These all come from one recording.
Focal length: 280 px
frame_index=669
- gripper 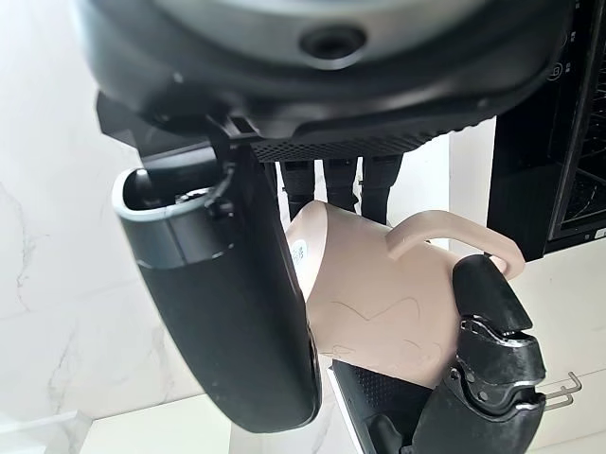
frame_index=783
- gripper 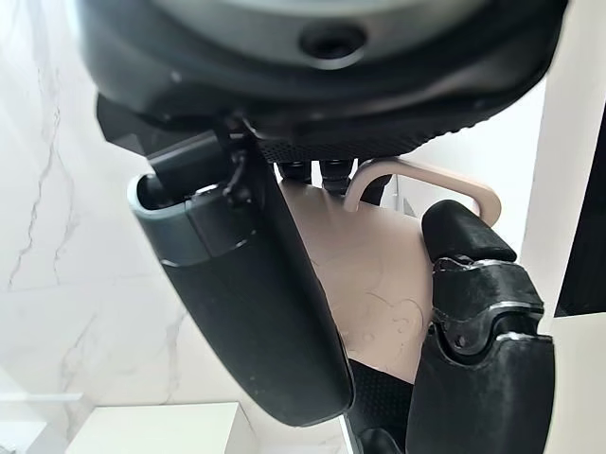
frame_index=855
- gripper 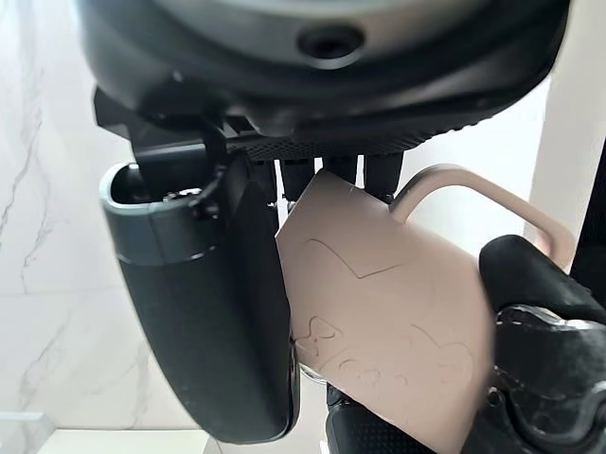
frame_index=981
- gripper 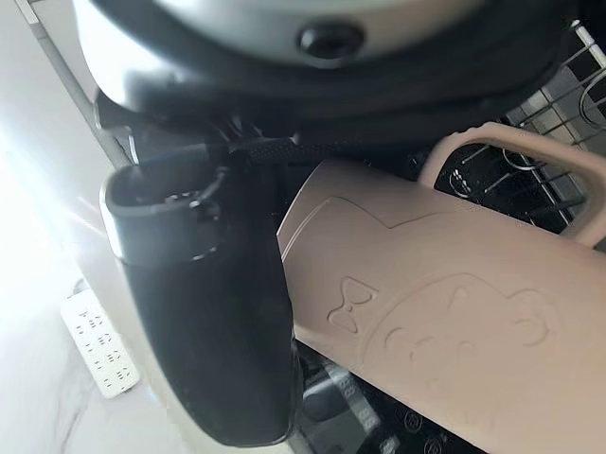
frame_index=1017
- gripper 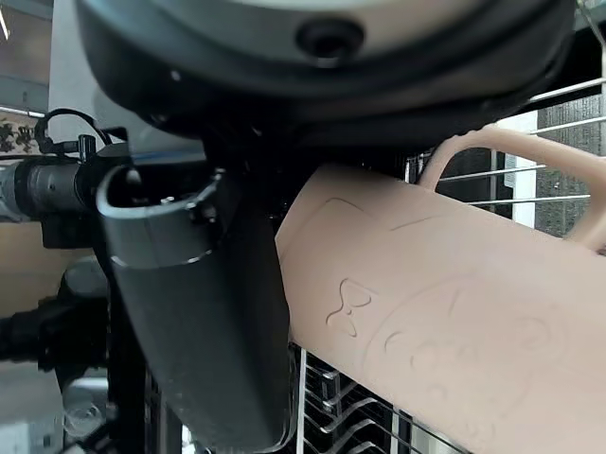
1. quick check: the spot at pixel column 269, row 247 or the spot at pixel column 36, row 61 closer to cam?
the spot at pixel column 269, row 247
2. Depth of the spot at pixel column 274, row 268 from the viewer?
3.1 inches
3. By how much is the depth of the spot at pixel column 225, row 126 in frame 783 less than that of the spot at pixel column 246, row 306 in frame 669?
0.9 inches
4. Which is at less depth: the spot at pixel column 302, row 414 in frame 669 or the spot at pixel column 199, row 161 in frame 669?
the spot at pixel column 199, row 161 in frame 669
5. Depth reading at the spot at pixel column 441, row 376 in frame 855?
3.9 inches
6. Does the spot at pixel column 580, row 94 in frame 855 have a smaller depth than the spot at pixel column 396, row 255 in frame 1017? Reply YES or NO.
NO
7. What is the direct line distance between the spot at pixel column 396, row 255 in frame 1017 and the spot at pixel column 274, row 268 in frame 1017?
1.4 inches
